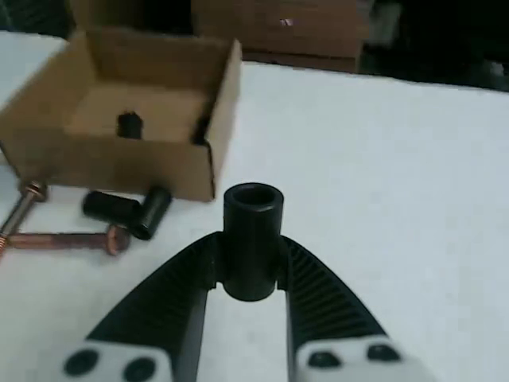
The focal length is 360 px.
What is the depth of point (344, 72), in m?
1.141
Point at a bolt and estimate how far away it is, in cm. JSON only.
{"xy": [115, 240], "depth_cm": 22.4}
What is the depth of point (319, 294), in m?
0.098
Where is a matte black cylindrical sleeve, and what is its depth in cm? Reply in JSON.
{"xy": [251, 235], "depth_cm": 11.3}
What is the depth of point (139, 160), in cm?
24.6
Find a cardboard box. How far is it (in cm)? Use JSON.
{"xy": [177, 81], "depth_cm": 36.5}
